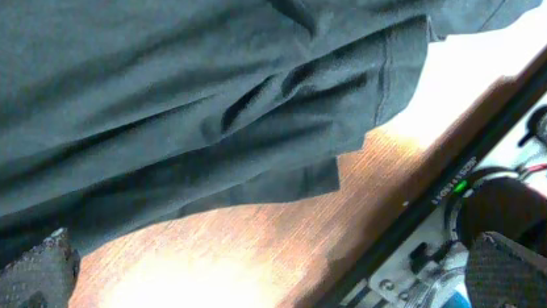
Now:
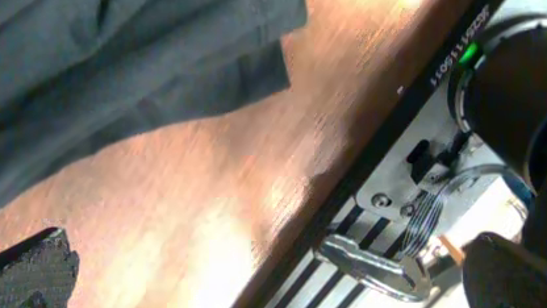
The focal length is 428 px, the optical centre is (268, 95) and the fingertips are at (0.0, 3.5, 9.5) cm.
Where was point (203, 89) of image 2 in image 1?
[276, 183]
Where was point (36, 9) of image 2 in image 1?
[187, 108]
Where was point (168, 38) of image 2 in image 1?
[282, 144]
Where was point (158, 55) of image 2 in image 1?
[271, 154]
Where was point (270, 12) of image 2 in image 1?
[348, 140]
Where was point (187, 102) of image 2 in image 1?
[264, 190]
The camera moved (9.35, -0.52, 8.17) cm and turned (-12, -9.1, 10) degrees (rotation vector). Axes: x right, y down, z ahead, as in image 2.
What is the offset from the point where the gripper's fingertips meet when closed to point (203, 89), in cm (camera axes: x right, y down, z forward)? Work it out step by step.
Match in image 1: (276, 183)
Lens distortion: small
With the camera's turn undone = (276, 183) rotated by (12, 9.1, -10) degrees = (351, 84)
Disparity in x = 351 - 203 = 148 px
Pixels from centre = 351 - 268 = 83 px
Depth = (focal length * move right - pixels from centre * move ahead) / disparity = (428 * 9.35 - 83 * 8.17) / 148 = (4001.8 - 678.11) / 148 = 3323.69 / 148 = 22.5 cm
Right of the camera = (x - centre x) * depth / focal length = (203 - 268) * 22.5 / 428 = -3.4 cm
Down from the camera = (y - centre y) * depth / focal length = (89 - 95) * 22.5 / 428 = -0.3 cm
From the fingertips = (right, down, depth) - fingertips = (-3.4, -0.3, 22.5) - (0.0, 3.5, 9.5) = (-3.4, -3.8, 13.0) cm
Between the fingers? no
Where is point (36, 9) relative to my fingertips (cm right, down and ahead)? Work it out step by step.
Match in image 1: (187, 108)
Lens distortion: small
With the camera's turn undone = (187, 108) rotated by (12, 9.1, -10) degrees = (251, 26)
Disparity in x = 251 - 36 = 215 px
Pixels from centre = 251 - 268 = -17 px
Depth = (focal length * move right - pixels from centre * move ahead) / disparity = (428 * 9.35 - (-17) * 8.17) / 215 = (4001.8 - (-138.89)) / 215 = 4140.69 / 215 = 19.3 cm
Right of the camera = (x - centre x) * depth / focal length = (36 - 268) * 19.3 / 428 = -10.5 cm
Down from the camera = (y - centre y) * depth / focal length = (9 - 95) * 19.3 / 428 = -3.9 cm
From the fingertips = (right, down, depth) - fingertips = (-10.5, -3.9, 19.3) - (0.0, 3.5, 9.5) = (-10.5, -7.4, 9.8) cm
Between the fingers? no
